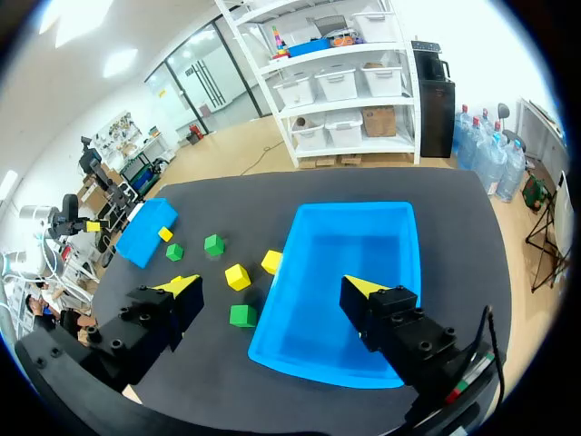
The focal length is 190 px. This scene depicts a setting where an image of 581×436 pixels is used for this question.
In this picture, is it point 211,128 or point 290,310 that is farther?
point 211,128

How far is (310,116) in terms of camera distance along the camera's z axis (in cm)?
140.7

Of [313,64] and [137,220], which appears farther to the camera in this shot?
[313,64]

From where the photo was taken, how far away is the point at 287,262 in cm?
24.3

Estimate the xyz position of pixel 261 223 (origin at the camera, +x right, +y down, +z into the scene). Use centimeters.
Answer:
(-3.7, 2.5, 41.0)

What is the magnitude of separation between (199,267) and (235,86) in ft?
12.181

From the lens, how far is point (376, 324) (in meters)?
0.063

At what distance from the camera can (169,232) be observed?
0.502 meters

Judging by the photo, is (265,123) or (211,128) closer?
(265,123)

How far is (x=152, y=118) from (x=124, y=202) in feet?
7.755

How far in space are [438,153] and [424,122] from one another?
32.3 centimetres

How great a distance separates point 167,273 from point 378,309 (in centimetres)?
49.5

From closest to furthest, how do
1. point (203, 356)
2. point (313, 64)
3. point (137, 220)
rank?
point (203, 356)
point (137, 220)
point (313, 64)

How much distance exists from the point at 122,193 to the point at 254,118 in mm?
3162

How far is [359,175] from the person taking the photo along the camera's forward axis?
39.3cm

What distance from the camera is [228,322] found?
0.920 ft

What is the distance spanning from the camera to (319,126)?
1388mm

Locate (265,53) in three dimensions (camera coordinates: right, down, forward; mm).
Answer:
(-131, -1531, 1376)

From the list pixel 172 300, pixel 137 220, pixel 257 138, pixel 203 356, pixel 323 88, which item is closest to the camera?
pixel 172 300

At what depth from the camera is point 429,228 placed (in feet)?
0.812

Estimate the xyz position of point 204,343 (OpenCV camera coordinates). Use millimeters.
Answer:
(-131, 232, 261)

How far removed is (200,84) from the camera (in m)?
3.141

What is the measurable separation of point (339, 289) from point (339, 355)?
0.098 m
